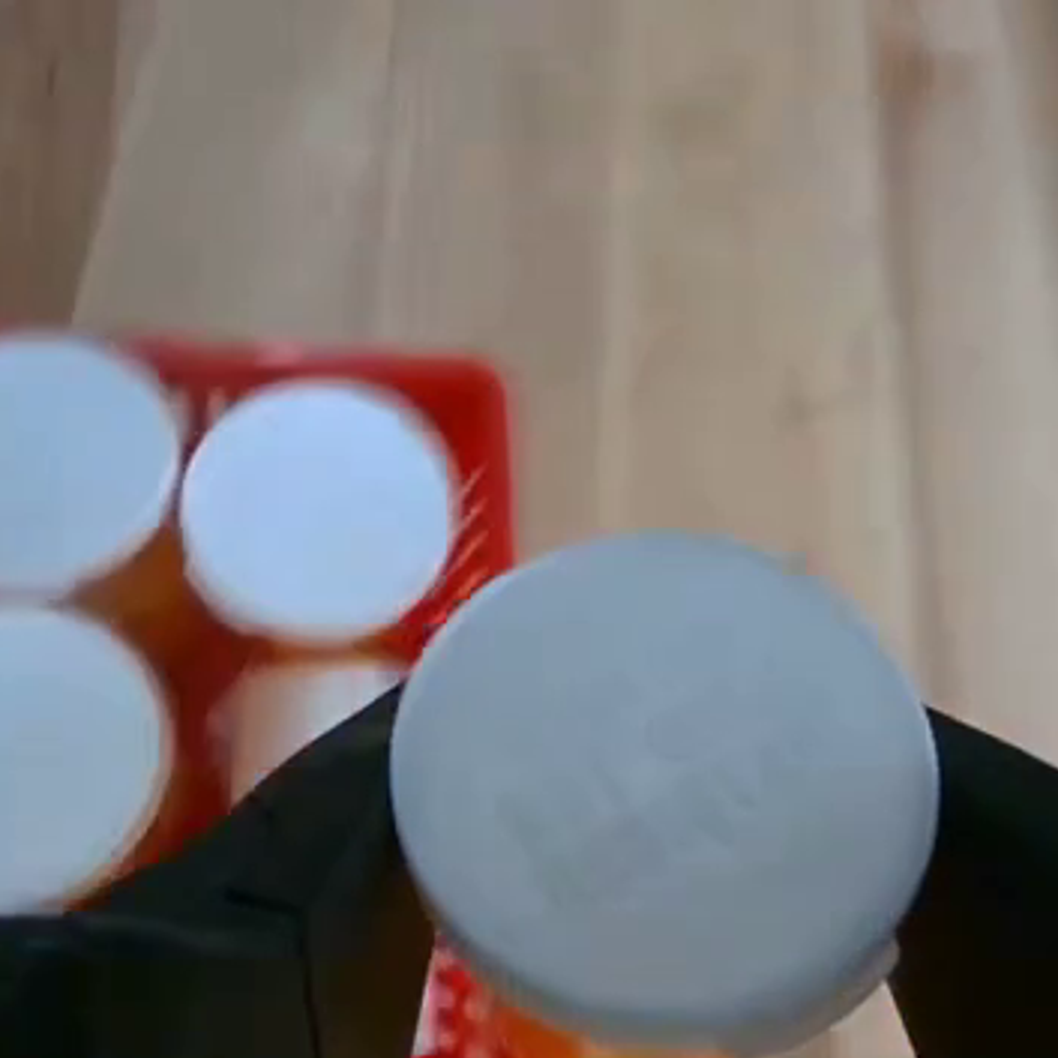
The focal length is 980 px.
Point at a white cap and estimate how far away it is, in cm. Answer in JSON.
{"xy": [666, 750], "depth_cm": 8.4}
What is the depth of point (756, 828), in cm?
8.0
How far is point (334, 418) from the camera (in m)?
0.169
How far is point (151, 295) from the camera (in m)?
0.244
